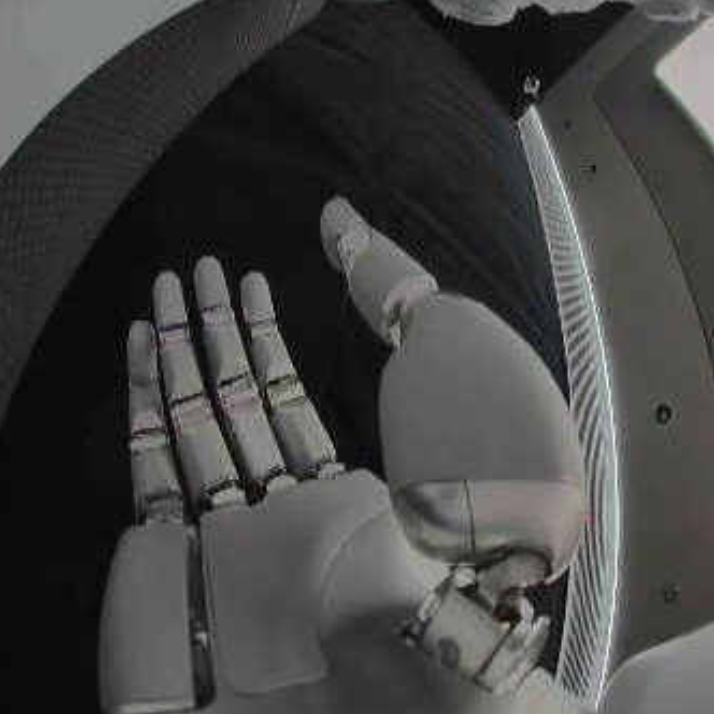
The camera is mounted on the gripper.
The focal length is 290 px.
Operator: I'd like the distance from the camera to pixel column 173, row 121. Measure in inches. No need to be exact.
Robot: 10
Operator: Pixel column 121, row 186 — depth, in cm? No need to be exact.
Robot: 22
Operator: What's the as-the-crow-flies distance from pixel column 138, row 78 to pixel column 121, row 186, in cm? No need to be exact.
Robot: 10
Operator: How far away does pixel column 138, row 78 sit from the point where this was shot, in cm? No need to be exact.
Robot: 15
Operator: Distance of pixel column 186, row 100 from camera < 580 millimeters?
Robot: yes
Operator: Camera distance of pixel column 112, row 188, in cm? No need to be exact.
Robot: 21
